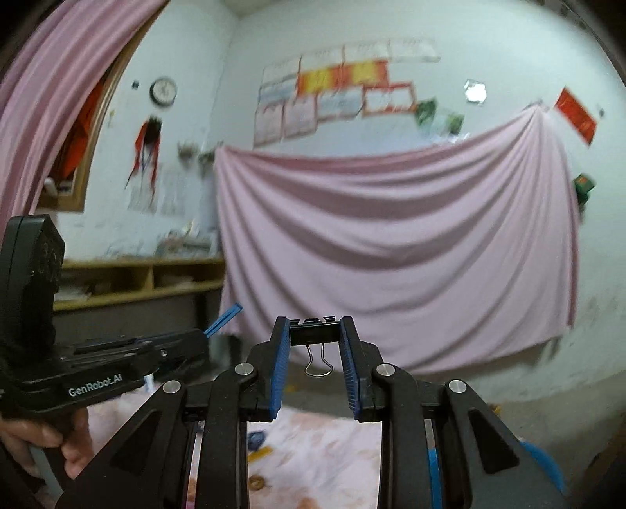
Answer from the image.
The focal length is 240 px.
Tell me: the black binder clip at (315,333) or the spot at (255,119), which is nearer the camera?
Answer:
the black binder clip at (315,333)
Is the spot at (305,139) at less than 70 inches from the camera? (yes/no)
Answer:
yes
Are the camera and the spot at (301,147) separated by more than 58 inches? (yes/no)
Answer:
no
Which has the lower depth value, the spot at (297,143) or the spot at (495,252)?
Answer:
the spot at (495,252)
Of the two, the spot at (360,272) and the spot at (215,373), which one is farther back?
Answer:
the spot at (215,373)
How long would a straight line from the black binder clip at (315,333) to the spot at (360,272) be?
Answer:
36.4 inches
